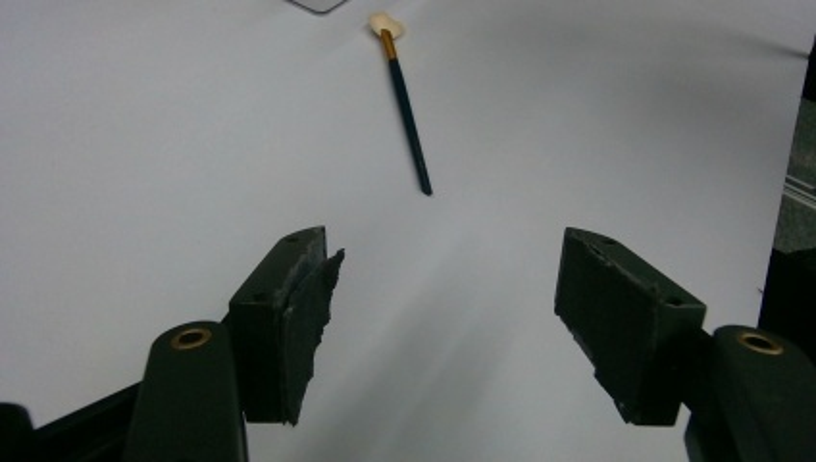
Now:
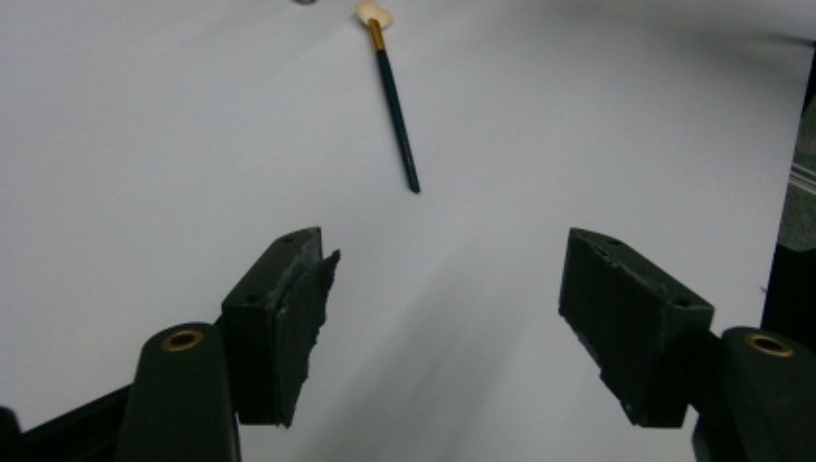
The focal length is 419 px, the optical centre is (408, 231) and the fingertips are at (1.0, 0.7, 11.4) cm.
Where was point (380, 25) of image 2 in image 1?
[392, 36]
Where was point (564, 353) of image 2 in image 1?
[561, 352]
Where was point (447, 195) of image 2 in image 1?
[455, 198]
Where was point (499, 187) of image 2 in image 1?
[505, 190]
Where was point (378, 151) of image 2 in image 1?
[390, 154]
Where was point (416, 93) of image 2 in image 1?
[427, 100]
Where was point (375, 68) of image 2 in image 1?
[387, 76]
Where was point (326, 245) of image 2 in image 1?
[330, 245]
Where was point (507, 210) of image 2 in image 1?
[512, 213]
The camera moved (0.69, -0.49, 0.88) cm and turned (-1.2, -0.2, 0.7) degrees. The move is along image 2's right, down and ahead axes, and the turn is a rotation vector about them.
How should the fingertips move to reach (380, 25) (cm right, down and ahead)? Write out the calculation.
Match in image 1: (392, 36)
Lens distortion: small, but there's too little parallax to triangulate reliably
Depth ≈ 28.1 cm
Right of the camera = (x - centre x) × depth / focal length = (380 - 408) × 28.1 / 419 = -1.9 cm
Down from the camera = (y - centre y) × depth / focal length = (25 - 231) × 28.1 / 419 = -13.8 cm
Offset = (right, down, depth) - fingertips = (-1.9, -13.8, 28.1) - (1.0, 0.7, 11.4) = (-2.9, -14.5, 16.7) cm
If I closed now, would that point be between the fingertips? no
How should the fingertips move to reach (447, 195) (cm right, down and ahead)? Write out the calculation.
Match in image 1: (455, 198)
Lens distortion: small
Without the rotation = (455, 198) rotated by (1.2, 0.2, -0.7) degrees = (456, 189)
Disparity in x = 456 - 447 = 9 px, too small to triangulate
Depth ≈ 21.9 cm
Right of the camera = (x - centre x) × depth / focal length = (447 - 408) × 21.9 / 419 = 2.0 cm
Down from the camera = (y - centre y) × depth / focal length = (195 - 231) × 21.9 / 419 = -1.9 cm
Offset = (right, down, depth) - fingertips = (2.0, -1.9, 21.9) - (1.0, 0.7, 11.4) = (1.0, -2.6, 10.5) cm
If I closed now, would that point be between the fingertips? no
